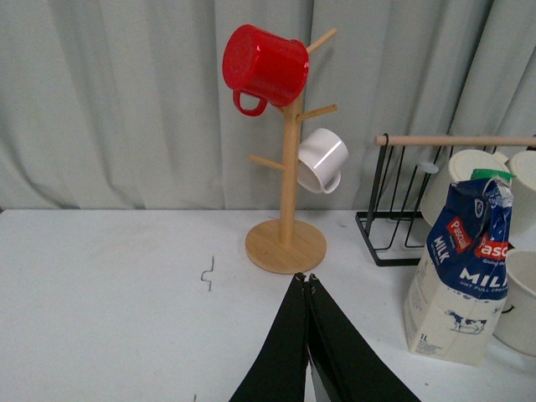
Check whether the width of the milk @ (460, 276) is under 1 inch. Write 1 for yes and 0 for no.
0
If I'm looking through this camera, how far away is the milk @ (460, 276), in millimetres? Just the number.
294
